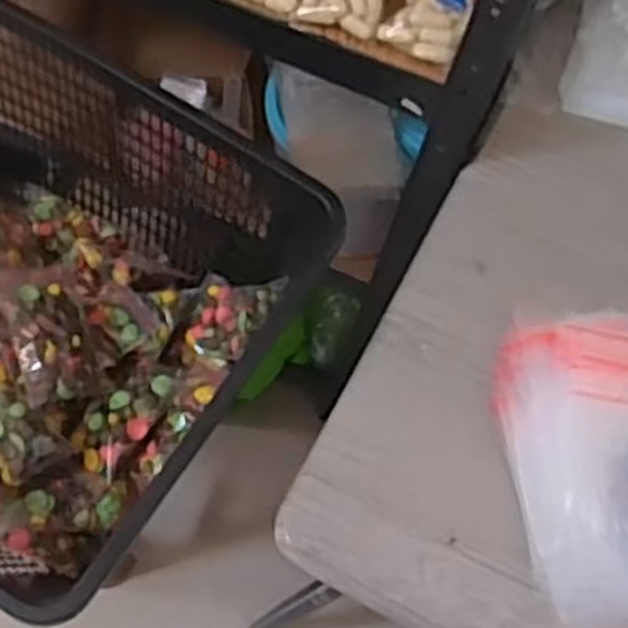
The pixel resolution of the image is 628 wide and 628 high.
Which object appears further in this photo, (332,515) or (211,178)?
(211,178)

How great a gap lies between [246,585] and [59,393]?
26.33 inches

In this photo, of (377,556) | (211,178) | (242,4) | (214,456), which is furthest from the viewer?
(214,456)

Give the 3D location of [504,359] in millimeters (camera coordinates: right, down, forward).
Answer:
(150, 37, 778)

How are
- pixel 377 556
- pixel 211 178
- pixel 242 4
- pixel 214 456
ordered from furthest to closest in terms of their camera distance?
pixel 214 456 → pixel 211 178 → pixel 242 4 → pixel 377 556

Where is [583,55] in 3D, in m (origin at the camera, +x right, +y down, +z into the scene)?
(0.238, -0.232, 0.887)

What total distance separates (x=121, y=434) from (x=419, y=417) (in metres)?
0.282

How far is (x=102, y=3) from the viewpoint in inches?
41.91

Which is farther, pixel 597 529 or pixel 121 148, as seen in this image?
pixel 121 148

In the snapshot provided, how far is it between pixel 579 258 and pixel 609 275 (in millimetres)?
28

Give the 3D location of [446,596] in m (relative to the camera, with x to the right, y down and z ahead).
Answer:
(0.093, 0.205, 0.695)

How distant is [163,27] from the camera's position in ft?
3.569

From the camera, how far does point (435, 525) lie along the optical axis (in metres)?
0.716

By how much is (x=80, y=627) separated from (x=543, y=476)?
37.74 inches

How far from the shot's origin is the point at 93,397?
0.864 meters

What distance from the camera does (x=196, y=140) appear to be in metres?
0.841

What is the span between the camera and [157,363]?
2.967 ft

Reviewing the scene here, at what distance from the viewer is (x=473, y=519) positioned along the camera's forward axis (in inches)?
28.55

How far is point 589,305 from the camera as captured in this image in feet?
2.705

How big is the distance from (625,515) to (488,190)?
0.977 ft

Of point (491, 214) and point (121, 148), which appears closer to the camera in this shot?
point (491, 214)

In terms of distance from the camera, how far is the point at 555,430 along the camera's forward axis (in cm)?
74.6

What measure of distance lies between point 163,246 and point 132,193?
0.224ft
